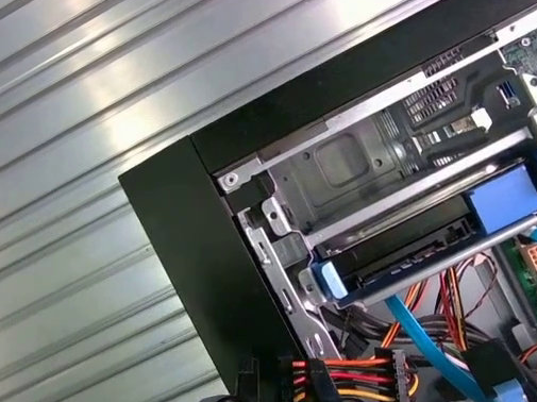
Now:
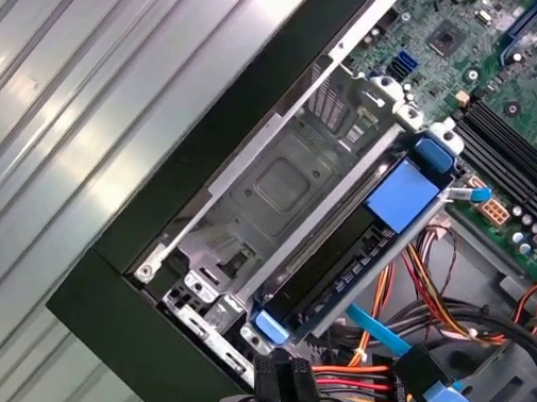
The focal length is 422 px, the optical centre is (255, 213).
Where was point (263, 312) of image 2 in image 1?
[329, 262]
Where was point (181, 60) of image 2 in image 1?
[288, 2]
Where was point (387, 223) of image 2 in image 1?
[480, 220]
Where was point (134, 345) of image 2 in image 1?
[196, 248]
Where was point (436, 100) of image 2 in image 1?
hidden
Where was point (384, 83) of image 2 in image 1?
[533, 83]
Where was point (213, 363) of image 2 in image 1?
[268, 292]
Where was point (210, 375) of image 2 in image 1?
[261, 304]
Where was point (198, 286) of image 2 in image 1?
[273, 215]
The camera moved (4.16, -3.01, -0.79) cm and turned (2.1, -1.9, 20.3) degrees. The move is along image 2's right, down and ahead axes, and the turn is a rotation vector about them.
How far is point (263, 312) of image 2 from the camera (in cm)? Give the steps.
Same point in image 1: (329, 262)
Lens distortion: small
Without the rotation = (329, 262) rotated by (-2.1, 1.9, -20.3) degrees = (359, 246)
Shift in x = 359 − 263 = 96 px
Pixels from centre = 359 − 255 = 104 px
Depth = (focal length × move right − pixels from centre × move ahead) / shift = (422 × 4.16 − 104 × (-0.79)) / 96 = (1755.52 − (-82.16)) / 96 = 1837.68 / 96 = 19.1 cm
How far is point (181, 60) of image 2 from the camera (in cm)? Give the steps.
Same point in image 1: (288, 2)
Lens distortion: small
Without the rotation = (288, 2) rotated by (-2.1, 1.9, -20.3) degrees = (230, 20)
Shift in x = 230 − 181 = 49 px
Pixels from centre = 230 − 255 = -25 px
Depth = (focal length × move right − pixels from centre × move ahead) / shift = (422 × 4.16 − (-25) × (-0.79)) / 49 = (1755.52 − 19.75) / 49 = 1735.77 / 49 = 35.4 cm
